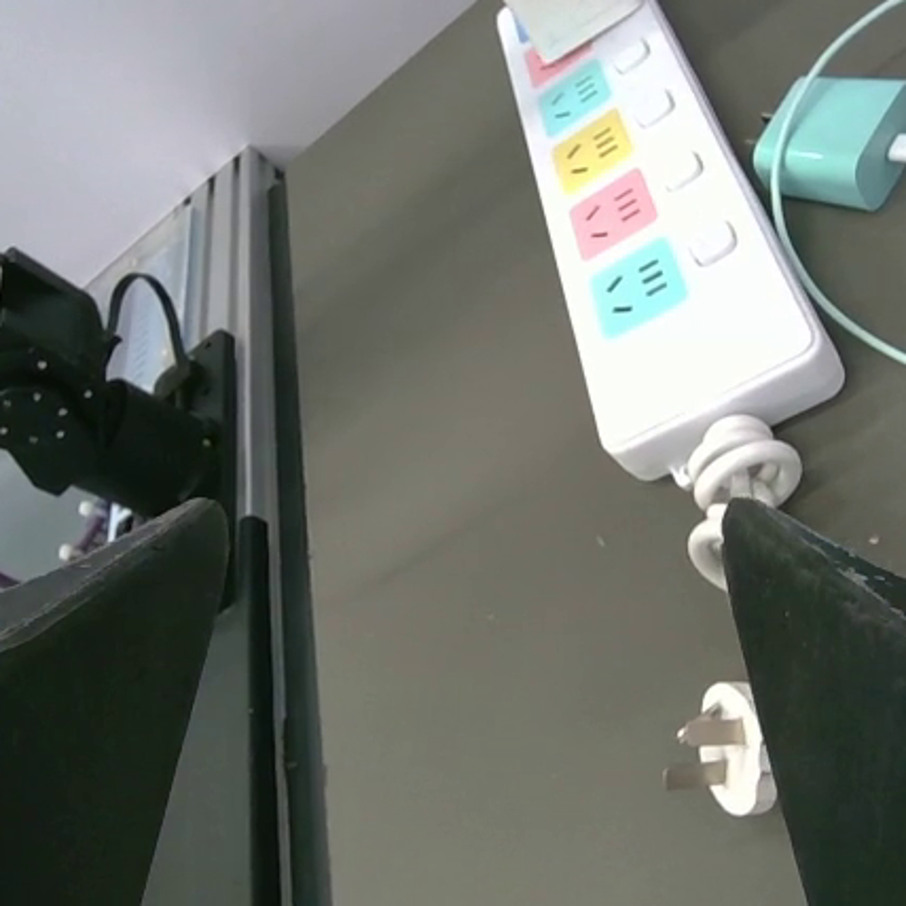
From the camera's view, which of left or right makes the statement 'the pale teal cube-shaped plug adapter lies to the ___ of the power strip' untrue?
left
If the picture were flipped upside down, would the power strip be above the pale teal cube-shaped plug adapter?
yes
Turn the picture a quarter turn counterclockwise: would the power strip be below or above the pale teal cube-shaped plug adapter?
below
